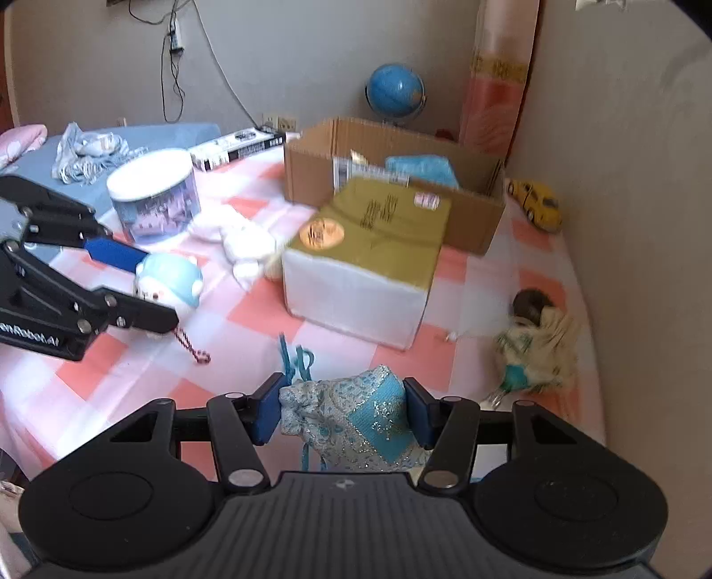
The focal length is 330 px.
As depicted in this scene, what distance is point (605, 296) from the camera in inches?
9.74

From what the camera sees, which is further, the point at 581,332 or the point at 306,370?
the point at 581,332

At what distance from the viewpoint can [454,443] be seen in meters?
0.069

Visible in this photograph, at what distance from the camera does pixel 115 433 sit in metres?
0.064

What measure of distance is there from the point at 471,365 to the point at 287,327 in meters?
0.136

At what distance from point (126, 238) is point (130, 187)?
7.2 centimetres

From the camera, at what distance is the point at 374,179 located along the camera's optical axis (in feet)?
0.929

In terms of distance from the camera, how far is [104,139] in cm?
67.0

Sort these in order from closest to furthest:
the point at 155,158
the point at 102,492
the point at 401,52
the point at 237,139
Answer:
the point at 102,492 → the point at 155,158 → the point at 237,139 → the point at 401,52

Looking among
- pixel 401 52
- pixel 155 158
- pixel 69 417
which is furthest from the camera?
pixel 401 52

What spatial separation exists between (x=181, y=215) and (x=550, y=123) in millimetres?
639

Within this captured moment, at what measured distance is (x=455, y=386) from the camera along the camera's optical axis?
0.690 ft

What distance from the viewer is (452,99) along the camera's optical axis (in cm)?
104.7

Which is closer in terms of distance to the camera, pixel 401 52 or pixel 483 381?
pixel 483 381

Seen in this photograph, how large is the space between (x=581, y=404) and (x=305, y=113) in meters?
1.439

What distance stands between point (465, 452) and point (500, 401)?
15.9cm

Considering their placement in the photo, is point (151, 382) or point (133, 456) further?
point (151, 382)

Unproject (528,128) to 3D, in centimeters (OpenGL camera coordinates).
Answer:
(43.8, 41.8, -61.8)

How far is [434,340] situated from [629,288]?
0.623ft

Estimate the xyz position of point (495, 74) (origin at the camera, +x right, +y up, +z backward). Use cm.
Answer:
(38.3, 58.5, -62.6)

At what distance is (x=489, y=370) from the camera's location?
220mm

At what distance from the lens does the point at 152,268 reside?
0.173 m

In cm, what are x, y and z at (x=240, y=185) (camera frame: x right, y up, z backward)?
(-13.4, 15.5, -39.6)
